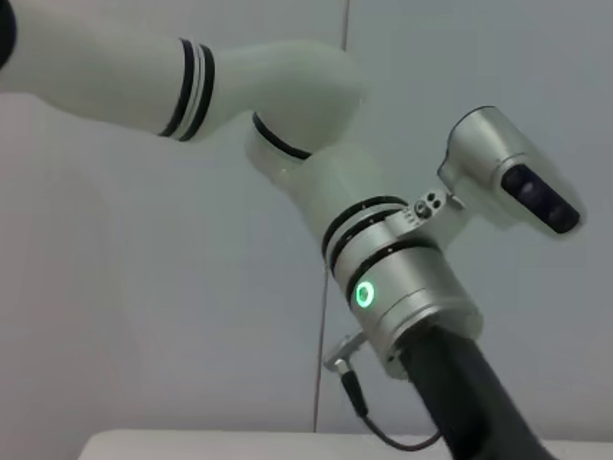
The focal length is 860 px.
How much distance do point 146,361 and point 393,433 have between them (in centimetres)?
23.4

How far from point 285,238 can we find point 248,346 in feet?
0.335

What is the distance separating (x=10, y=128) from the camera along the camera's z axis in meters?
0.744

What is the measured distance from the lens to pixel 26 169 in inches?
29.51

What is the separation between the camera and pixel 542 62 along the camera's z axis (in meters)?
0.784

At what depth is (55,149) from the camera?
75.0 cm

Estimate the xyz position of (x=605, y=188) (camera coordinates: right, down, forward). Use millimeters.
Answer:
(283, -39, 805)

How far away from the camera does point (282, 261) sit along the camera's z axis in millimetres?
782

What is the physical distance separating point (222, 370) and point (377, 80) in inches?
11.55

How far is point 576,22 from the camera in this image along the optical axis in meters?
0.783

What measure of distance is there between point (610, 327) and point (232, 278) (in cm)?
36.3

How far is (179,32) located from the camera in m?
0.747

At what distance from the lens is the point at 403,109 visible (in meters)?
0.776

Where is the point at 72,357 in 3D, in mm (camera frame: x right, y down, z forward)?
(-200, 109, 773)

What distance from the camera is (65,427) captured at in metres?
0.780

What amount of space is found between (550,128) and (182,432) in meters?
0.431

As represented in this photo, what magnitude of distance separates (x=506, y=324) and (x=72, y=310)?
39.0cm

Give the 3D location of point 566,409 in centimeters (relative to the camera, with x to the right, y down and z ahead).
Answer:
(24.9, 17.1, 82.4)
